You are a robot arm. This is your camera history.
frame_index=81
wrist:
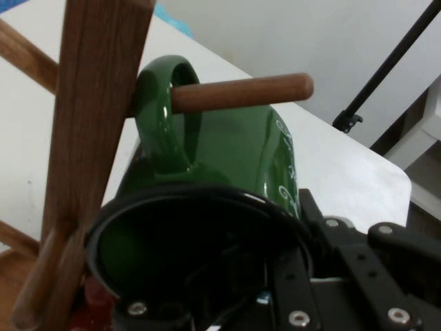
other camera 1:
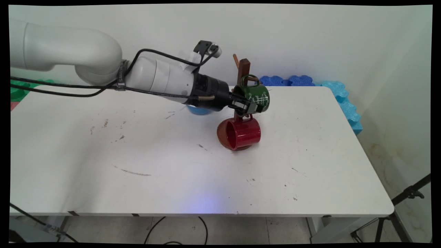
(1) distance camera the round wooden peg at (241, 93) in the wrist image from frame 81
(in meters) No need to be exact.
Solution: 0.14 m
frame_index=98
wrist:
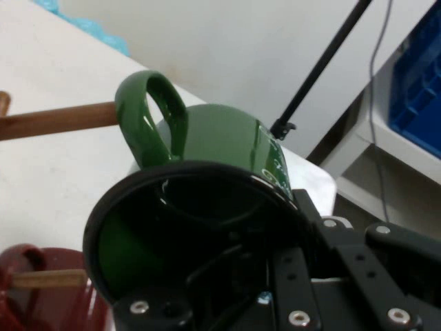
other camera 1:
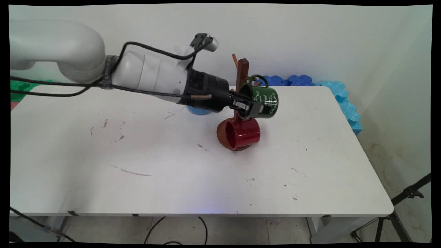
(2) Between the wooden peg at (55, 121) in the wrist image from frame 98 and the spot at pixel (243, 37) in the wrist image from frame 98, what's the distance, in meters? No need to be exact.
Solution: 0.88 m
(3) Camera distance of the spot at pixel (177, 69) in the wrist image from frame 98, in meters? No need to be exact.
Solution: 1.09 m
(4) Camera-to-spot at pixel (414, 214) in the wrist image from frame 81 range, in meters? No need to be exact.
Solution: 1.38 m
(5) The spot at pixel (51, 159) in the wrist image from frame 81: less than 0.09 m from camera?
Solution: no
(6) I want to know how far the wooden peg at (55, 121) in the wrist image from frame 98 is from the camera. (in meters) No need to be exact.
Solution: 0.16 m
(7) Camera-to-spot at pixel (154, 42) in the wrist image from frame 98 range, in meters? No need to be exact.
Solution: 1.06 m
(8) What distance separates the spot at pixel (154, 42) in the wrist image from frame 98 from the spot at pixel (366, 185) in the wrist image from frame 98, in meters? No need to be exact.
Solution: 0.71 m
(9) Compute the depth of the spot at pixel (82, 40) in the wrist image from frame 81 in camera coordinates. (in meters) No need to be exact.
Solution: 0.13 m
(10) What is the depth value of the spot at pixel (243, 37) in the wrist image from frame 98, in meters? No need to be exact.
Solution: 0.99 m
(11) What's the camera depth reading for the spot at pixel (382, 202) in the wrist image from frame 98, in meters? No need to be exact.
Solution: 1.18 m
